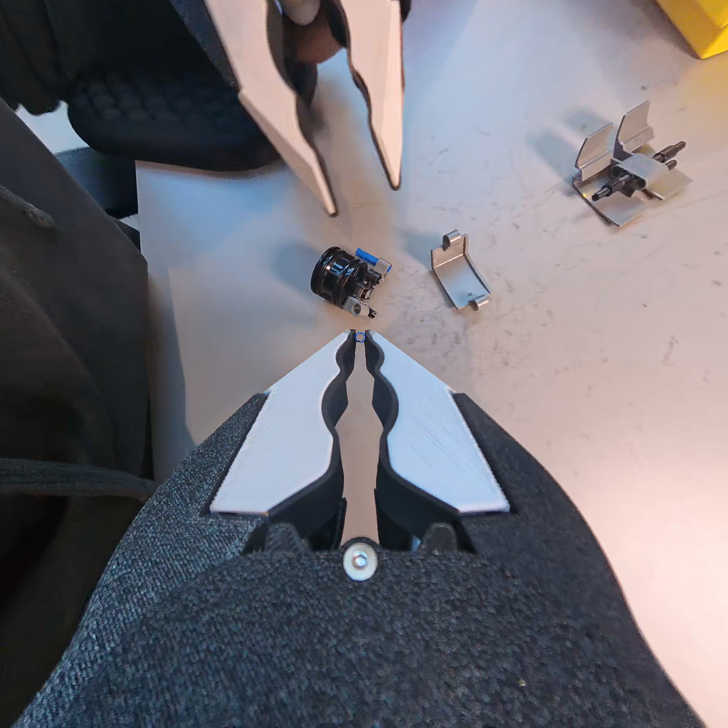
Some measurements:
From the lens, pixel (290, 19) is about 16.6 centimeters away.
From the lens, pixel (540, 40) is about 22.3 centimeters away.
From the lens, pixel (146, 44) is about 22.6 centimeters away.
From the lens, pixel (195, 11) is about 12.7 centimeters away.
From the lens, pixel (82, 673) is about 4.3 centimeters away.
